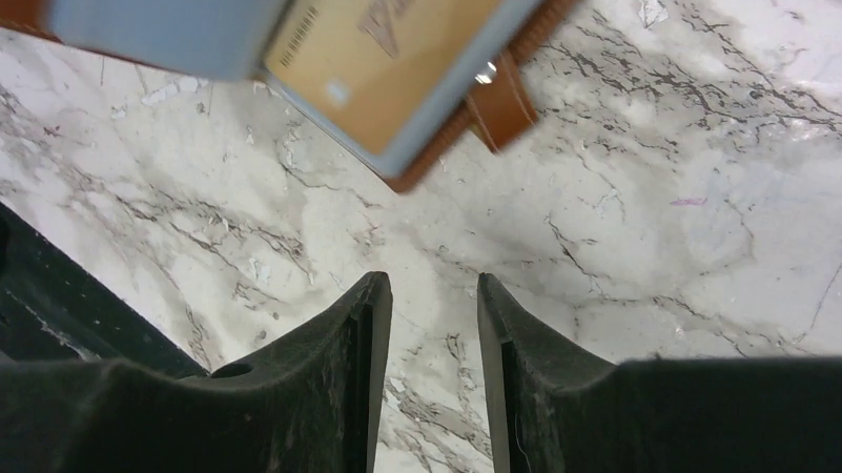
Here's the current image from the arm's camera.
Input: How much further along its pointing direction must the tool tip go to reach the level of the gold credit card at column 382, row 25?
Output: Approx. 59 millimeters.
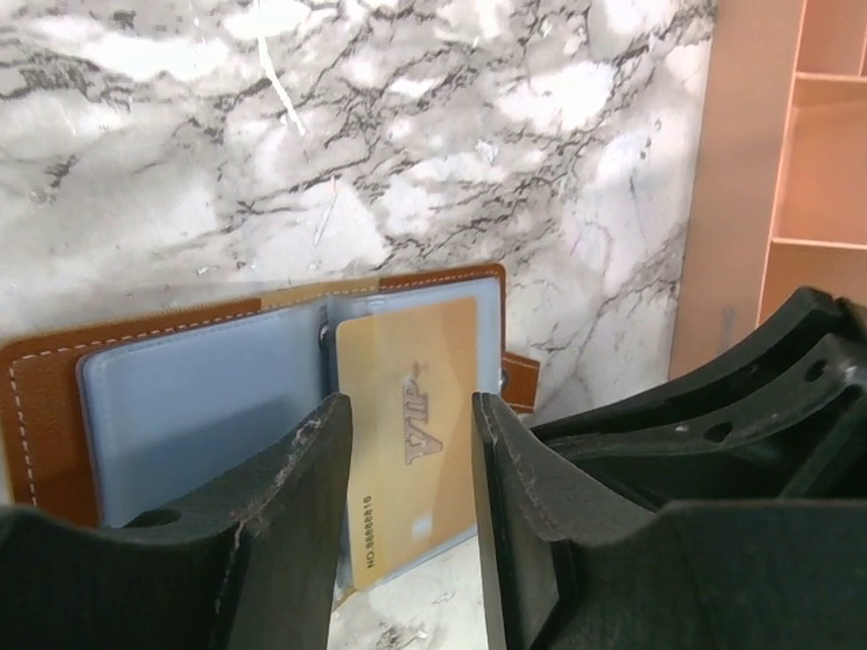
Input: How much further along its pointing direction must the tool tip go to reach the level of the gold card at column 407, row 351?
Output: Approx. 28 millimeters.
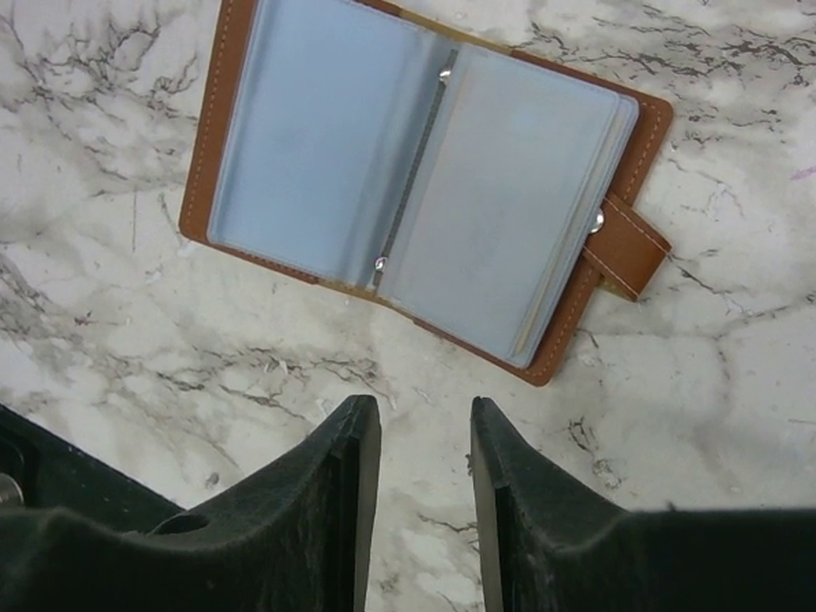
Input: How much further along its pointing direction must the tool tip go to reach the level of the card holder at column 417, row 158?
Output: Approx. 105 millimeters.
